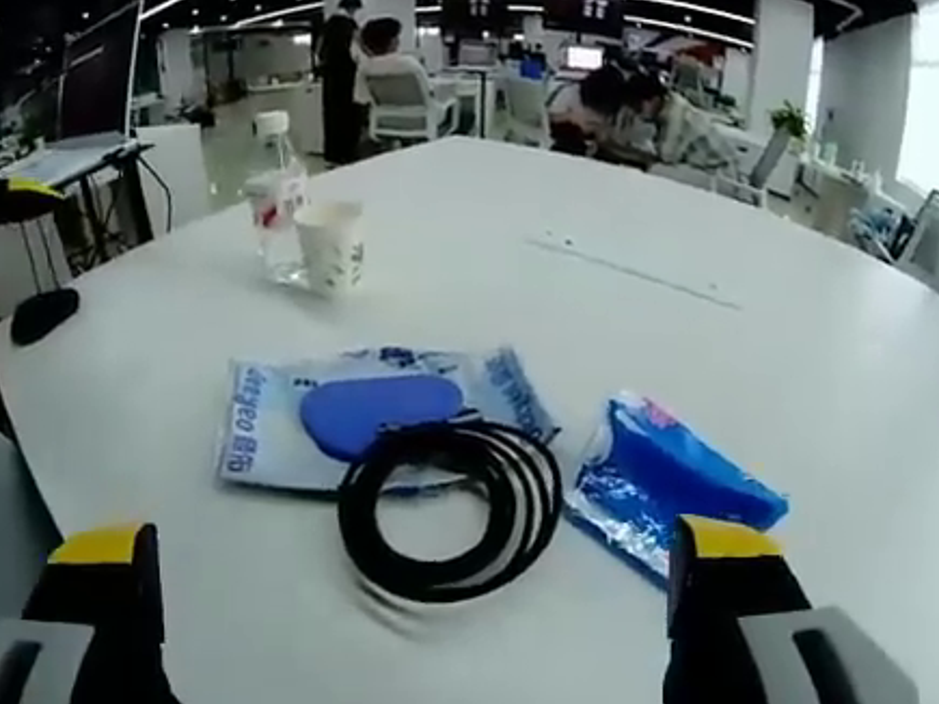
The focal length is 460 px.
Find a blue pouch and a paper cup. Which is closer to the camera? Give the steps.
Blue pouch: pixel (648, 471), depth ≈ 23.1 cm
Paper cup: pixel (327, 227), depth ≈ 39.9 cm
Depths: 23.1 < 39.9
Closer: blue pouch
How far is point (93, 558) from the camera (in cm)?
7.1
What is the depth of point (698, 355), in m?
0.362
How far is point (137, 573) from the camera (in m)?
0.071
